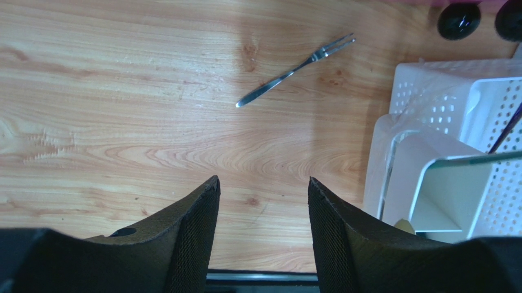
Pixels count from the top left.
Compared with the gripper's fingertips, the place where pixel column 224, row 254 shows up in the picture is lower.
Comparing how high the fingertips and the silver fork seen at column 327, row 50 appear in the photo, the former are lower.
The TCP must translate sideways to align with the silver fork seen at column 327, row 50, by 61 millimetres to the right.
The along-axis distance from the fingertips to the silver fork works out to 160 millimetres.
